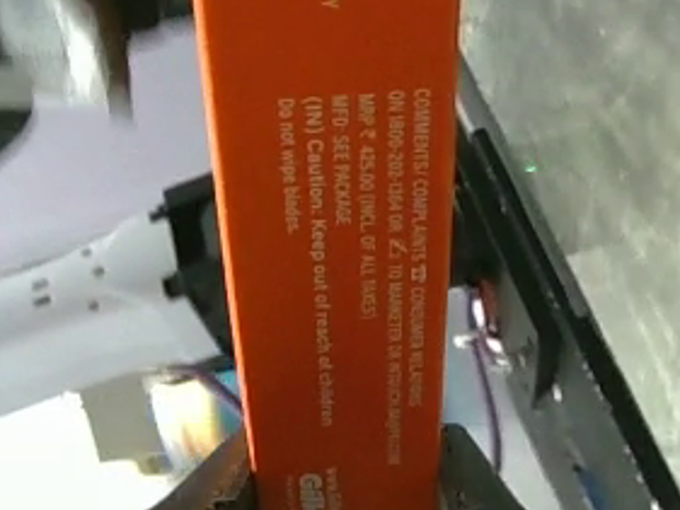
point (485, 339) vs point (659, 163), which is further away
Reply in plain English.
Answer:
Point (485, 339), by depth.
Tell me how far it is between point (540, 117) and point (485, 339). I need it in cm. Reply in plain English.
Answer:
About 15.8 cm.
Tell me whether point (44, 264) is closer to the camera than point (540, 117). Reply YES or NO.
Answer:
NO.
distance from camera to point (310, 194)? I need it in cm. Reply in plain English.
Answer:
Around 9.0 cm.
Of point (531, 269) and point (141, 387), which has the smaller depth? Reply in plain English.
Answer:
point (531, 269)
